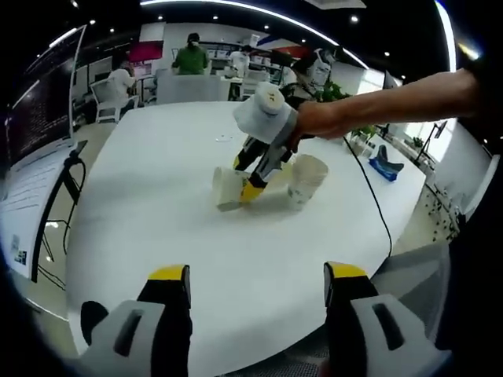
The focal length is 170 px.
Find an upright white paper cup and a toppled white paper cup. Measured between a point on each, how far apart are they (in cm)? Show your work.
Upright white paper cup: at (303, 178), depth: about 31.6 cm
Toppled white paper cup: at (228, 188), depth: about 31.2 cm
Gap in the image plane: about 14.7 cm
Depth gap = 31.6 - 31.2 = 0.4 cm
Straight-line distance = sqrt(gap in the image plane^2 + depth gap^2) = sqrt(14.7^2 + 0.4^2) = 14.7 cm
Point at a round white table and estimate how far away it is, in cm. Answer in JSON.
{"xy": [157, 204], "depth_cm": 30.9}
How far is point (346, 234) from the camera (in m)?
0.343
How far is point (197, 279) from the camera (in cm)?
22.0
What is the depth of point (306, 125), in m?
0.223
